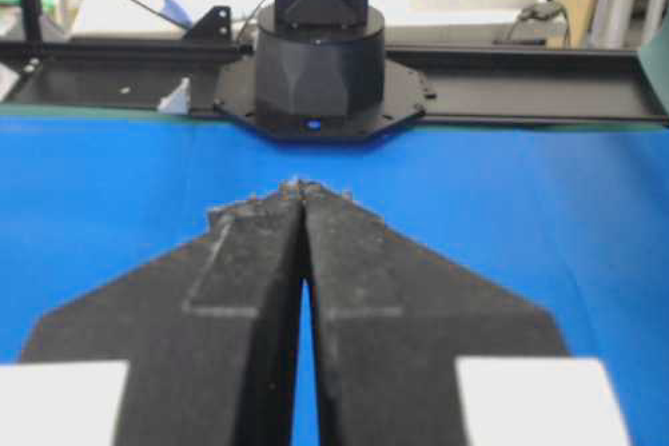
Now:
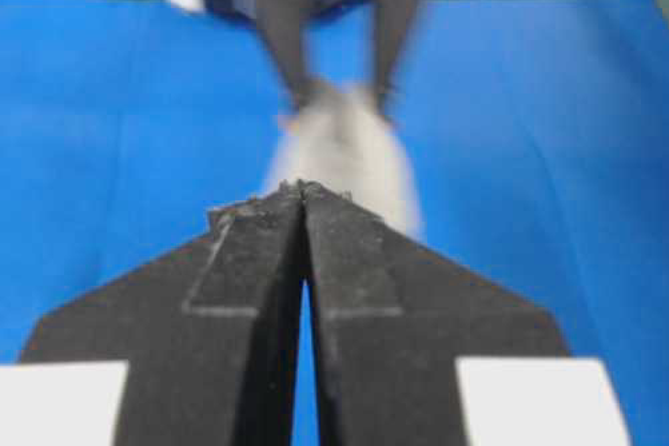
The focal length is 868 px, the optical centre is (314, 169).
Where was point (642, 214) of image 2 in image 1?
out of view
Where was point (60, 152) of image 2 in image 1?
[115, 264]
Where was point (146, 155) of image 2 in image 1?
hidden
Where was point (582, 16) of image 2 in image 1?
[613, 150]
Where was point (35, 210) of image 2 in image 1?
hidden
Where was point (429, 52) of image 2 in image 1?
[465, 180]
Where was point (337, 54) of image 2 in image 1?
[377, 179]
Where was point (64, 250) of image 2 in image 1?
hidden
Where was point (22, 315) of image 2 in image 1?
hidden
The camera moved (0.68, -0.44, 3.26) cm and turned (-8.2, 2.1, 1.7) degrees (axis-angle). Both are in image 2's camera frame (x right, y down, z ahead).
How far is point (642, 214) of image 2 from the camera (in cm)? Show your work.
Match in image 1: out of view, so can't triangulate
Depth ~ 54.8 cm
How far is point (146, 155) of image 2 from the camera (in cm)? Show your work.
Match in image 1: hidden, so can't triangulate
Depth ~ 58.2 cm
